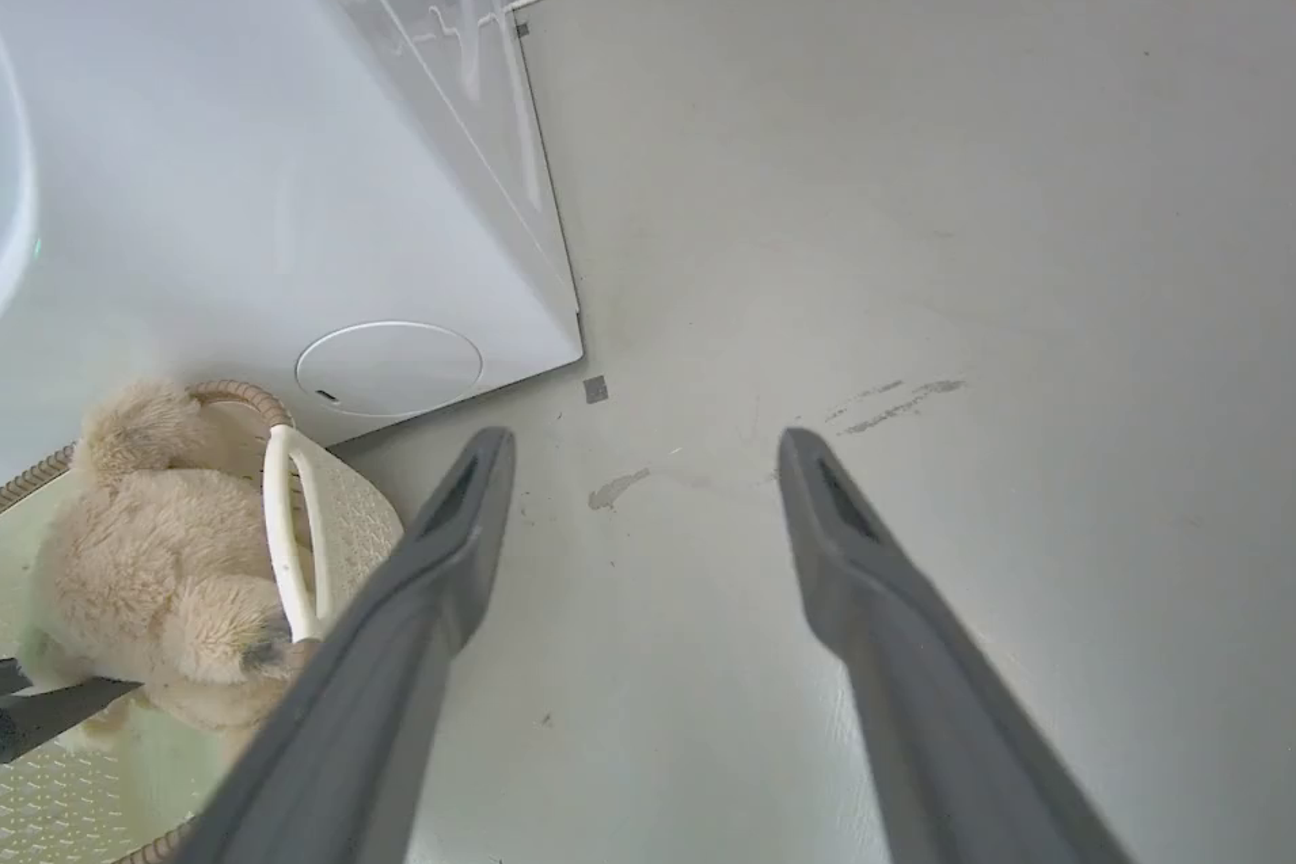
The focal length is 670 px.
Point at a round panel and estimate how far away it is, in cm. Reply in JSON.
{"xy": [387, 366], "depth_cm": 42.1}
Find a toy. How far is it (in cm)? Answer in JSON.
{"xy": [155, 563], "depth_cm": 30.7}
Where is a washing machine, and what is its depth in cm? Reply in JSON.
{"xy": [238, 171], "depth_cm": 27.7}
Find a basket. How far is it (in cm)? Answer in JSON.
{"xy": [352, 525], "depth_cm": 37.3}
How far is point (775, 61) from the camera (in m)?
0.57
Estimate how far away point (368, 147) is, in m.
0.28
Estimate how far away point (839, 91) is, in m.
0.54
